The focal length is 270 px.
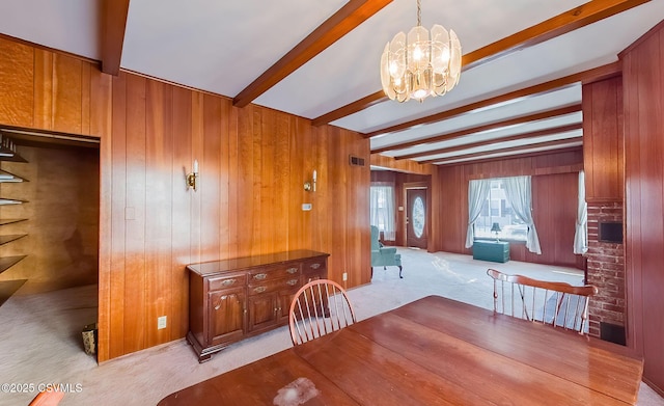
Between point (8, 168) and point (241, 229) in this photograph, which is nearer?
point (241, 229)

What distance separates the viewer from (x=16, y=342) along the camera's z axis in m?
2.78

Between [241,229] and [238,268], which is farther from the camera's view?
[241,229]

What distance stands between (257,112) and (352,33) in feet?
5.82

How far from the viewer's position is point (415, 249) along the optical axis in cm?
862

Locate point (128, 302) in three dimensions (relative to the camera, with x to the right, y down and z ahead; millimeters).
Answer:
(-1904, 930, 2553)

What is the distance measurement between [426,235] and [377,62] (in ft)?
22.7

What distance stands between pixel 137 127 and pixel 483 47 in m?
3.16

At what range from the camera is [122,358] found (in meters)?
2.50

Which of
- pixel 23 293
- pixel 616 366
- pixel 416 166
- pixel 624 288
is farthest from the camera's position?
pixel 416 166

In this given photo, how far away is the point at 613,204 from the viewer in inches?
103

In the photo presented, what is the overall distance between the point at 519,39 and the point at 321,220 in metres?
3.01

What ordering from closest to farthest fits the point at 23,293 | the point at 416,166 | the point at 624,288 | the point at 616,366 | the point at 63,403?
1. the point at 616,366
2. the point at 63,403
3. the point at 624,288
4. the point at 23,293
5. the point at 416,166

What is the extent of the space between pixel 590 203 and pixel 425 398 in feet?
9.83

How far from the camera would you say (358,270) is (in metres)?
4.68

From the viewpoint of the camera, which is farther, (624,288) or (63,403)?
(624,288)

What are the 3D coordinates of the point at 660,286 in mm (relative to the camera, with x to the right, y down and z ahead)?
(2390, 604, 1989)

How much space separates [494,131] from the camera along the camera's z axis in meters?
4.52

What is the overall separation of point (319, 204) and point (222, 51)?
92.6 inches

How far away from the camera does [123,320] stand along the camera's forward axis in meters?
2.53

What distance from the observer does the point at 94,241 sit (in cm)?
502

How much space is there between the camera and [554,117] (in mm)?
3740

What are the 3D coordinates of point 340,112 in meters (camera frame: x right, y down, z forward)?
(0.11, -1.17, 3.55)
